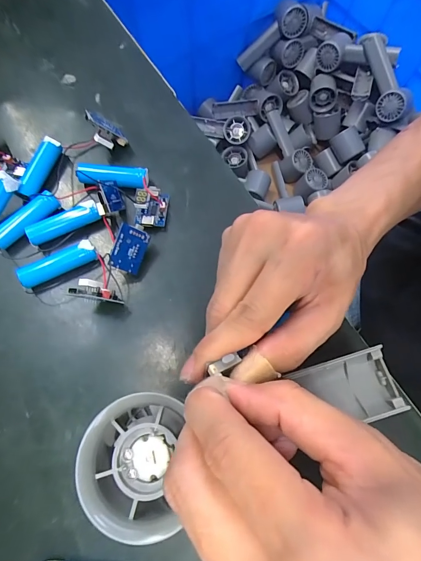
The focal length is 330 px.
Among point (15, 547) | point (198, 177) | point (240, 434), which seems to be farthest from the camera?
point (198, 177)

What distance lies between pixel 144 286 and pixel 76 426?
0.097 metres

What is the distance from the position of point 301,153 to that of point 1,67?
22.68 inches

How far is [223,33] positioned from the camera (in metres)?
0.645

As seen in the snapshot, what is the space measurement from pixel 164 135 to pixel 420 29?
2.114 ft

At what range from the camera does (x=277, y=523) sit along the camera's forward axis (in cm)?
8.3

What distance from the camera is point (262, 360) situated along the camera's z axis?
148 mm

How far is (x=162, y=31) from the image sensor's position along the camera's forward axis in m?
0.588

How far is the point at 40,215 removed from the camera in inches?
9.04

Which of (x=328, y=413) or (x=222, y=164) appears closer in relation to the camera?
(x=328, y=413)

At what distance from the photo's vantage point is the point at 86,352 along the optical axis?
8.31 inches

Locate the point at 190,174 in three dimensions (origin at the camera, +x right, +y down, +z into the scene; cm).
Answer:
(-1.5, -8.3, 25.5)

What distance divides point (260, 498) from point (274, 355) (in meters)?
0.068

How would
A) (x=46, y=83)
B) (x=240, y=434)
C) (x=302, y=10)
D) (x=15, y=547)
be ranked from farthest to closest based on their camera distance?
(x=302, y=10)
(x=46, y=83)
(x=15, y=547)
(x=240, y=434)

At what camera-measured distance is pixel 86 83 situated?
0.914ft

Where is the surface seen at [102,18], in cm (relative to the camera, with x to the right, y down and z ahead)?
(-9.9, -24.1, 30.2)

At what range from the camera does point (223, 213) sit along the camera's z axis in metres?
0.248

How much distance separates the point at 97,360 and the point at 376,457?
165mm

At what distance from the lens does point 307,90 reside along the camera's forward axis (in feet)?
2.327

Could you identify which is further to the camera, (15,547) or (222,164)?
(222,164)

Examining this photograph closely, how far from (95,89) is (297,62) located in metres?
0.595

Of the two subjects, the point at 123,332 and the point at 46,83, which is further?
the point at 46,83

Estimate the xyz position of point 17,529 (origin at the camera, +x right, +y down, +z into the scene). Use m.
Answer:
(-0.106, 0.137, 0.178)
